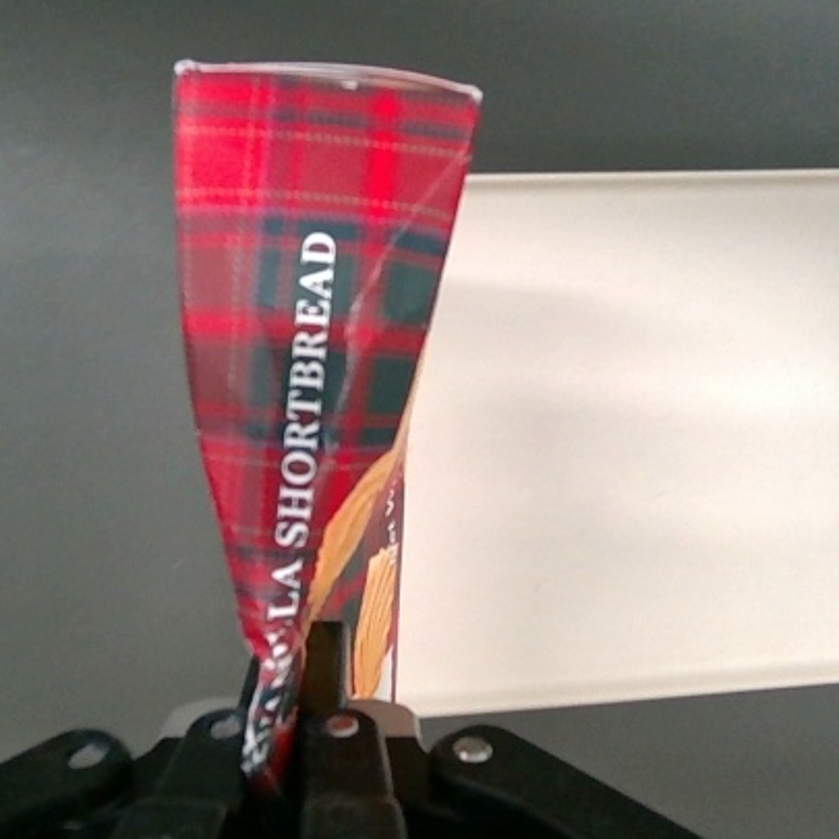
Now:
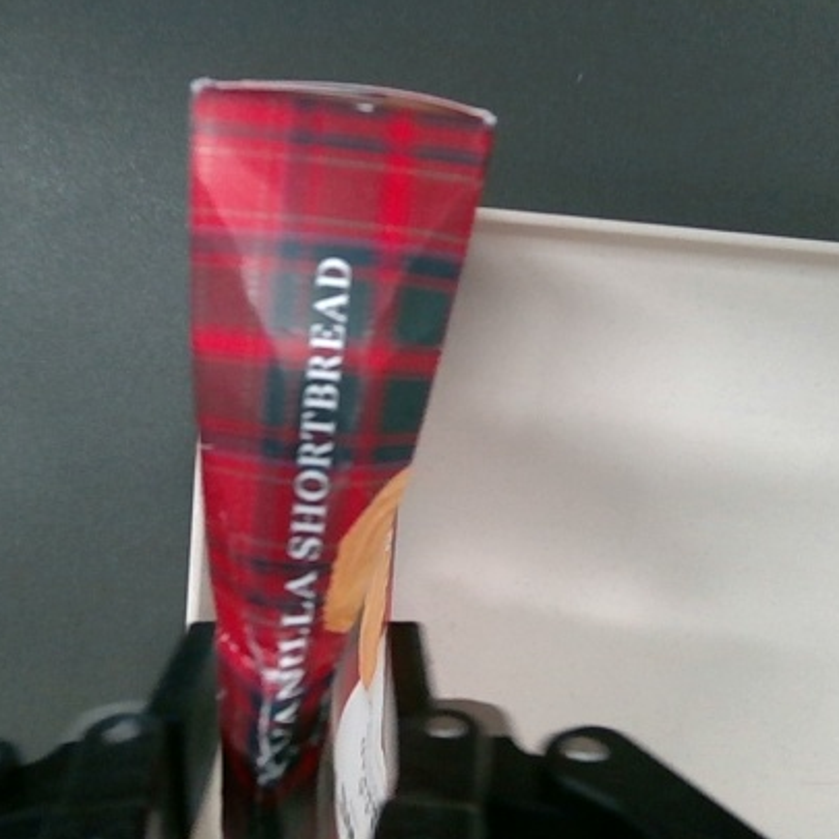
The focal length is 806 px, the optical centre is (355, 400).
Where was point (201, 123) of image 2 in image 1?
moved
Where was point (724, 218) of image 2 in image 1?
[551, 163]
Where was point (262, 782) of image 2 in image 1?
moved
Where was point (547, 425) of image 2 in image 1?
[462, 298]
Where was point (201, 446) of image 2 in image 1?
moved
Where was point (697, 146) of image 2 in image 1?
[530, 122]
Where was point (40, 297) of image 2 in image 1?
[155, 255]
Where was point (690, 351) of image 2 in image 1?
[541, 244]
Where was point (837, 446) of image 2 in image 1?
[634, 291]
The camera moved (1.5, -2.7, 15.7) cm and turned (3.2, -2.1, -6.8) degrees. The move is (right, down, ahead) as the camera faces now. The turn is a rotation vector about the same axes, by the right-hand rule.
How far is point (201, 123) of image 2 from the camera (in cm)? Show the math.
In image 1: it moved, so can't triangulate
Depth by eye ≈ 10.4 cm
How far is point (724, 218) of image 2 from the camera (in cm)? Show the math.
In image 1: (551, 163)
Lens distortion: small
Corrected for the turn = (551, 163) rotated by (-3.2, 2.1, 6.8) degrees = (604, 235)
Shift in x = 604 - 724 = -120 px
Pixels from centre = 604 - 355 = 249 px
Depth = (focal length × move right - pixels from centre × move ahead) / shift = (806 × 1.5 - 249 × 15.7) / (-120) = (1209 - 3909.3) / (-120) = -2700.3 / (-120) = 22.5 cm
